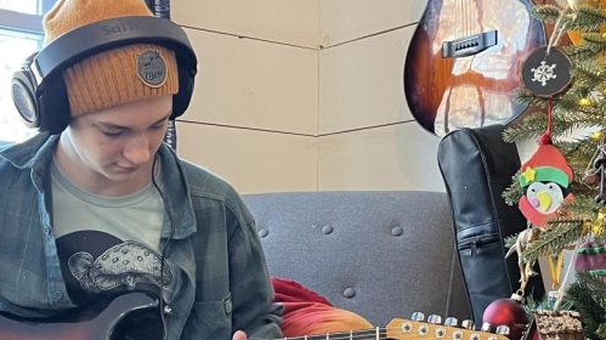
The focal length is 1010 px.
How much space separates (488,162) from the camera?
5.48 feet

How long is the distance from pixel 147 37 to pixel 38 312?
0.46 metres

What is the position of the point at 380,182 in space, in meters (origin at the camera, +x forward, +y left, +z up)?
(2.74, -0.21, -0.04)

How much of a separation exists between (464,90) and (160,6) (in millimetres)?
835

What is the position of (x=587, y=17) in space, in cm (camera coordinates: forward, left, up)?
(138, -39, 21)

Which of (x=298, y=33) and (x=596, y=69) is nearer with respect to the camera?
(x=596, y=69)

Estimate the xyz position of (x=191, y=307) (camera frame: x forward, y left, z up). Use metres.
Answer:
(1.62, 0.18, -0.22)

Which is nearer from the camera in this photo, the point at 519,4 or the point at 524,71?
the point at 524,71

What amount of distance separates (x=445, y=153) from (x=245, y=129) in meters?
1.19

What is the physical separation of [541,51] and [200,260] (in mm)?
645

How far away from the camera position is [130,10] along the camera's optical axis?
1656 millimetres

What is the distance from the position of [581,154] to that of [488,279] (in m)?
0.38

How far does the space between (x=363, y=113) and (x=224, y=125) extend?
0.39 m

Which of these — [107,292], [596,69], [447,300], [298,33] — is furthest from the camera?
[298,33]

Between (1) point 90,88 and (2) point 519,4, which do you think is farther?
(2) point 519,4

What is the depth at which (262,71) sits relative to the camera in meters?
2.93

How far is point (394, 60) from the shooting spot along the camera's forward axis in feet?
9.04

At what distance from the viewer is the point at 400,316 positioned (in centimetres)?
202

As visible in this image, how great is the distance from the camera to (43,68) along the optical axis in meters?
1.59

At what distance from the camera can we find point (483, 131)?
1727 mm

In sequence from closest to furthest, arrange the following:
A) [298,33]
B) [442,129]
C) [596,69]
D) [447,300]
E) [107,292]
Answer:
[596,69]
[107,292]
[447,300]
[442,129]
[298,33]

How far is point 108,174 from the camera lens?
5.40 feet

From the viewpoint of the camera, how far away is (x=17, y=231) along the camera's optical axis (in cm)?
160
